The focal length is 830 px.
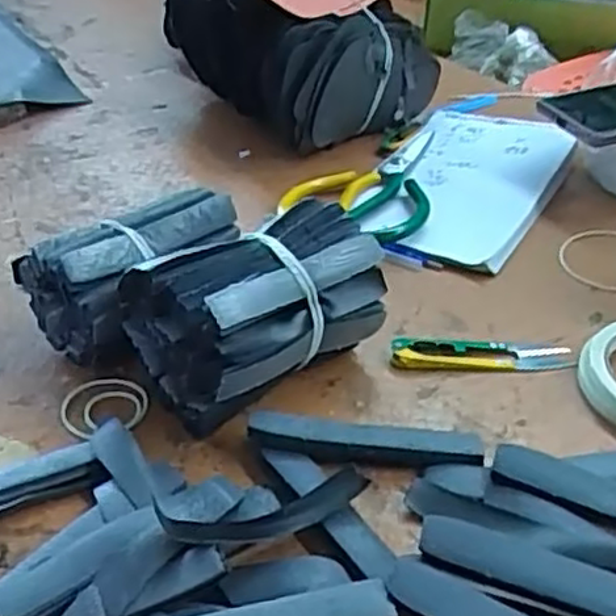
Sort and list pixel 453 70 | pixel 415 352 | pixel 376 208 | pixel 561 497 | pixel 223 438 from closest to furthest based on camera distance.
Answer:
pixel 561 497
pixel 223 438
pixel 415 352
pixel 376 208
pixel 453 70

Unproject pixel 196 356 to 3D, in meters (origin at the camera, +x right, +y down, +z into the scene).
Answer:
(-0.056, 0.024, 0.412)

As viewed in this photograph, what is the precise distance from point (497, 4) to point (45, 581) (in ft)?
2.558

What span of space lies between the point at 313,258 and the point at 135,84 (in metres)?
0.479

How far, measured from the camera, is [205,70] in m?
0.773

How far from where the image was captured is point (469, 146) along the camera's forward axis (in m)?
0.700

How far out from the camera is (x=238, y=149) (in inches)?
28.17

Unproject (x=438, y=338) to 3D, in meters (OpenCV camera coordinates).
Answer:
(0.076, 0.018, 0.496)

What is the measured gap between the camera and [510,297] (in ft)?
1.771

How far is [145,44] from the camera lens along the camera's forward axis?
35.38 inches

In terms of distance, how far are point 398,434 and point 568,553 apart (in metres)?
0.097

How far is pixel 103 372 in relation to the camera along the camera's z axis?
0.473m

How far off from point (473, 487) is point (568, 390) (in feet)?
0.321

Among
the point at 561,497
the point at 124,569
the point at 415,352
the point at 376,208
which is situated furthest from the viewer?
the point at 376,208

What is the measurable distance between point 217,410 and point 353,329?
9.0cm

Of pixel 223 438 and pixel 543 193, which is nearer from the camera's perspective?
pixel 223 438

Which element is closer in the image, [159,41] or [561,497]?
[561,497]

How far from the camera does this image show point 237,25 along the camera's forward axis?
0.720 metres

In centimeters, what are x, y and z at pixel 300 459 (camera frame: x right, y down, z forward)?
(-0.4, 7.4, 41.4)

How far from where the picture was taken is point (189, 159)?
0.709m

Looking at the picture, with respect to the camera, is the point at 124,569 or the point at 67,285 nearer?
the point at 124,569

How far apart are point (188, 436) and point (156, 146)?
1.194 feet

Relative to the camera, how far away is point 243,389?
16.28 inches
